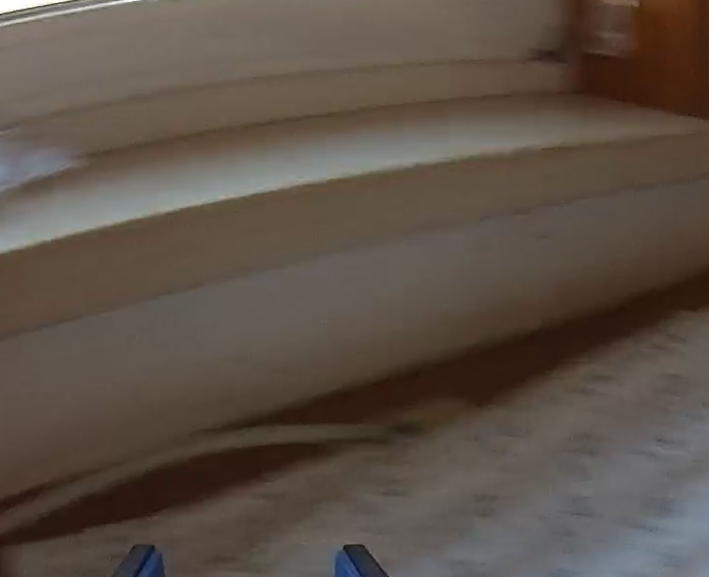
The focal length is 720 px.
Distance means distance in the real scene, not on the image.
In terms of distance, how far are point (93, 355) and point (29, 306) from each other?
0.207 ft

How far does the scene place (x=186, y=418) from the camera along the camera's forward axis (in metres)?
0.30

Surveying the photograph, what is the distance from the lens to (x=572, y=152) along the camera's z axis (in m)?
0.32

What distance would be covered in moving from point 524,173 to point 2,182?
8.43 inches

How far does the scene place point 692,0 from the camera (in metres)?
0.41

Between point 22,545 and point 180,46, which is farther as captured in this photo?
point 180,46

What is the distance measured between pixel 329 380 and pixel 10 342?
149 millimetres

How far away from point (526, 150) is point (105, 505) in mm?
226

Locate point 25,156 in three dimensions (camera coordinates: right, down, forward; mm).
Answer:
(-126, -55, 260)

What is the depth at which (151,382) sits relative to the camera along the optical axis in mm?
293

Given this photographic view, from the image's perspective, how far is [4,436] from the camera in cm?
26.3

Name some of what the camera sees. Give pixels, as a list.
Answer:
- full window sill [235, 212]

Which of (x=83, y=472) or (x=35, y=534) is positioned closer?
(x=35, y=534)

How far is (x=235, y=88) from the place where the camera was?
36.8 centimetres

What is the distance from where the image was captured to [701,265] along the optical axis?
0.48m

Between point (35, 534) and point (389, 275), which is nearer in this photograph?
point (35, 534)

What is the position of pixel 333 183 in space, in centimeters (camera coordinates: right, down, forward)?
(-0.7, -3.8, 26.2)

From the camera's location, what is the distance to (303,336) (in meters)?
0.33
